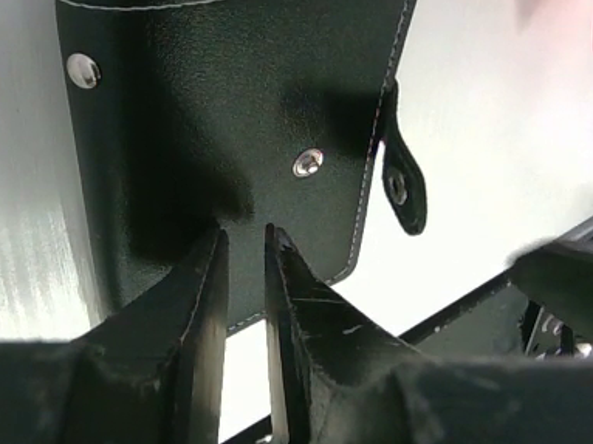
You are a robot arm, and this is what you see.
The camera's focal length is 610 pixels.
- camera-to-card holder @ <231, 102> distance: 125 millimeters
- camera-to-spot at <79, 82> distance: 109 millimeters
- camera-to-spot at <76, 22> distance: 101 millimeters
- camera-to-spot at <350, 355> distance: 76 millimeters
- camera-to-spot at <474, 231> distance: 275 millimeters
- camera-to-spot at <291, 226> distance: 163 millimeters
